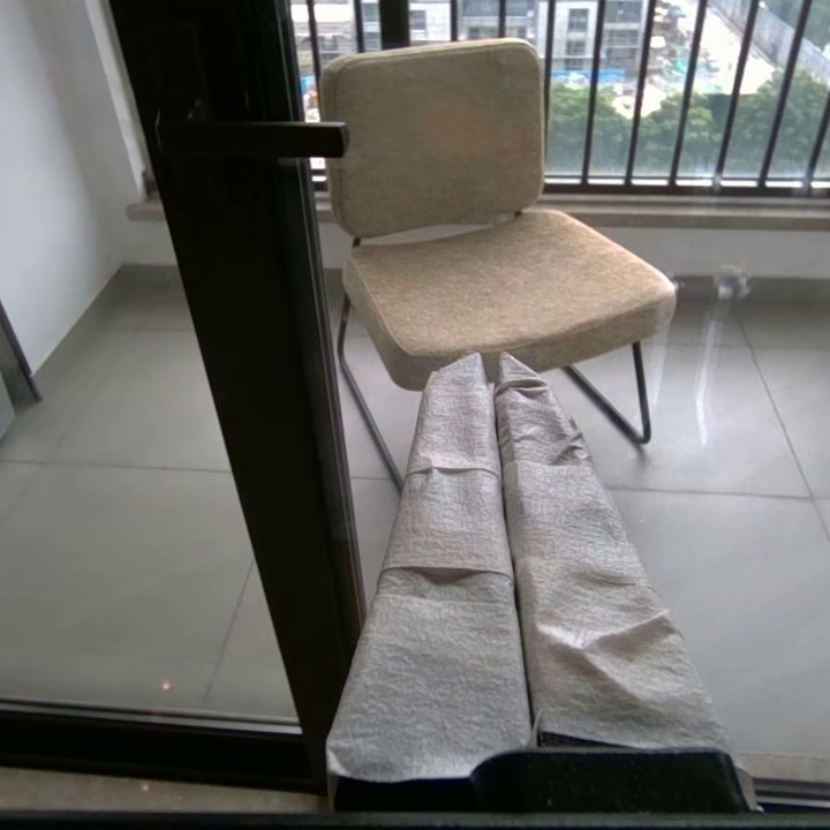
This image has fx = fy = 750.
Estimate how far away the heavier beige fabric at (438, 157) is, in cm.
158.9
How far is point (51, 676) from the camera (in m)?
1.354
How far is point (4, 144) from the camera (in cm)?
175.4
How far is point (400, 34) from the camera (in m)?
1.909
